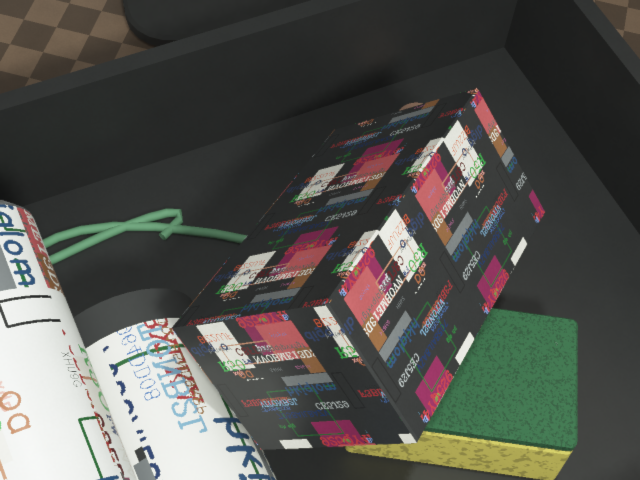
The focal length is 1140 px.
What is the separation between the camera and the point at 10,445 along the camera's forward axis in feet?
1.193

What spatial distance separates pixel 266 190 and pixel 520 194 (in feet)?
0.505

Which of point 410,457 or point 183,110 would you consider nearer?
point 410,457

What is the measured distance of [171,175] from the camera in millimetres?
564

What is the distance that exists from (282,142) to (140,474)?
21.9 centimetres

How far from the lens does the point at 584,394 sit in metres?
0.511

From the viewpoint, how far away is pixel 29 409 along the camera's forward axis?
0.370 m

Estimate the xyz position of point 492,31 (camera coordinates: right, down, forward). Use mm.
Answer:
(92, -111, 606)

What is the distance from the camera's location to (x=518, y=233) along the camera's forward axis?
0.445 m

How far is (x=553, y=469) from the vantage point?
1.561 ft

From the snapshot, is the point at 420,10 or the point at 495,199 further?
the point at 420,10

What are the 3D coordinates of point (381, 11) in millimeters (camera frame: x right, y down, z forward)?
(30, -111, 550)

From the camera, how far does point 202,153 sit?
0.572m

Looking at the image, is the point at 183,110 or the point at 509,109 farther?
the point at 509,109

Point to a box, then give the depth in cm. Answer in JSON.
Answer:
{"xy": [366, 279], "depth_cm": 37.2}

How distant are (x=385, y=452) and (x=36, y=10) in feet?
1.035

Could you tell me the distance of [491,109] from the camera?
599 mm

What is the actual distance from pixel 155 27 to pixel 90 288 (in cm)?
15.9
